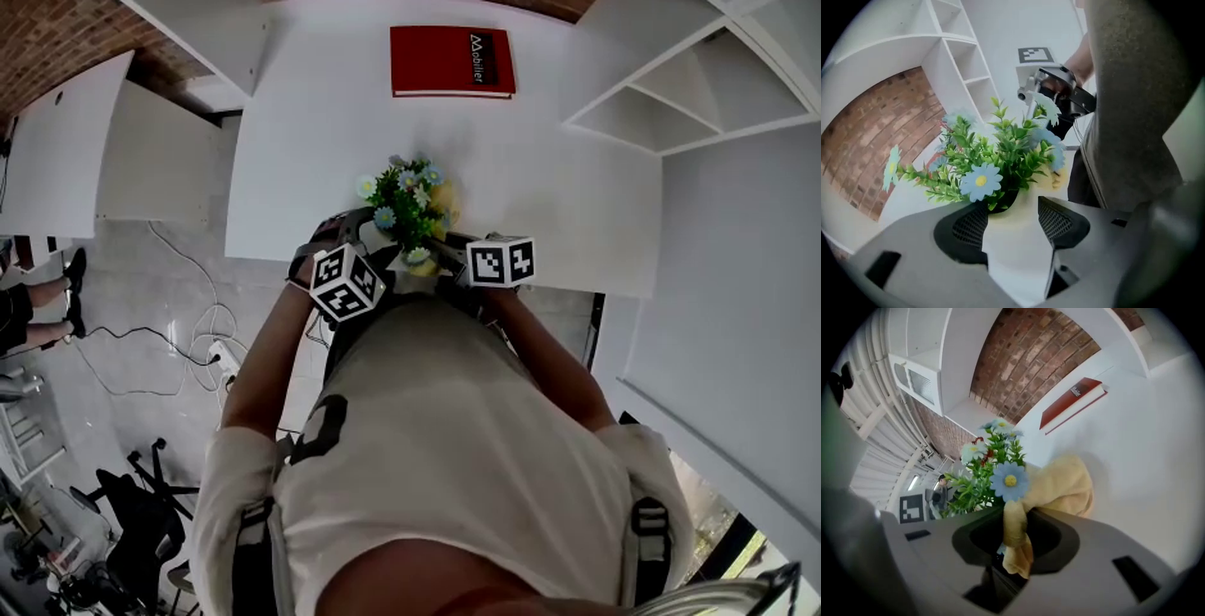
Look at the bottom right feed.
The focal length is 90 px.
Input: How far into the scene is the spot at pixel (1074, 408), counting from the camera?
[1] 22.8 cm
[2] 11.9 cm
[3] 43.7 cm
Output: 1
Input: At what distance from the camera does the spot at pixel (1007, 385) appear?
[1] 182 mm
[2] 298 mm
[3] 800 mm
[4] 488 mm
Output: 4
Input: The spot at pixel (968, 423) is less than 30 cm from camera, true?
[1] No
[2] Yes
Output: 1
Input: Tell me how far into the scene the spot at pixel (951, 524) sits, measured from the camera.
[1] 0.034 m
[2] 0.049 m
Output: 2
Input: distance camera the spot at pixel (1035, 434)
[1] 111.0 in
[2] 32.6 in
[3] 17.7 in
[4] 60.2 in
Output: 3
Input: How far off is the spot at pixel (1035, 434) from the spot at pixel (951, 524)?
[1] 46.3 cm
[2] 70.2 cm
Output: 1
